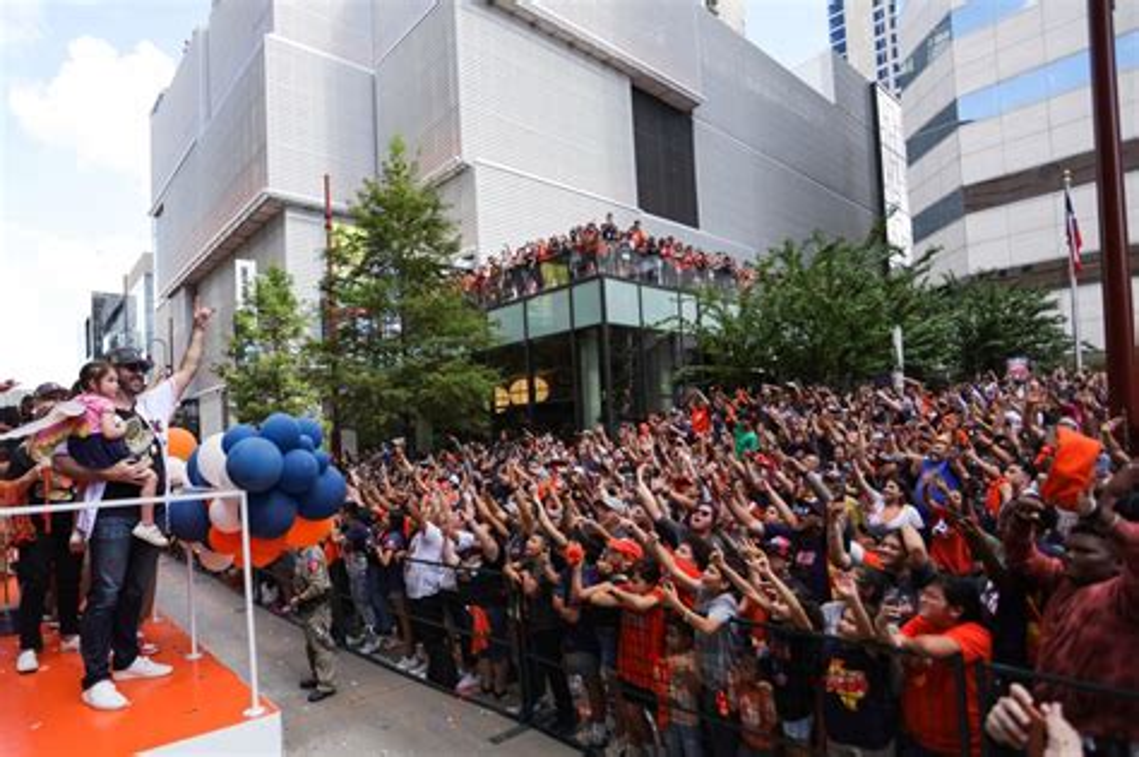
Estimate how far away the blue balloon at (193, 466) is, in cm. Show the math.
Edges: (193, 451), (205, 487)
Actual size: about 25.7 cm
Size in the image = sqrt((205 - 193)^2 + (487 - 451)^2) = 38 px
Focal length: about 750 px
Distance = focal length * actual size / size in the image = 750 * 25.7 / 38 = 507.2 cm
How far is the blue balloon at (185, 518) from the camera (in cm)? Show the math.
Edges: (188, 499), (188, 542)
Actual size: about 27.5 cm
Size in the image = 542 - 499 = 43 px
Distance = focal length * actual size / size in the image = 750 * 27.5 / 43 = 479.7 cm
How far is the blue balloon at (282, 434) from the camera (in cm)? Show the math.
Edges: (259, 431), (301, 431)
Actual size: about 27.2 cm
Size in the image = 301 - 259 = 42 px
Distance = focal length * actual size / size in the image = 750 * 27.2 / 42 = 485.7 cm
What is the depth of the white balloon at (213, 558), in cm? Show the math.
Edges: (193, 551), (232, 566)
Actual size: about 31.5 cm
Size in the image = sqrt((232 - 193)^2 + (566 - 551)^2) = 42 px
Distance = focal length * actual size / size in the image = 750 * 31.5 / 42 = 562.5 cm
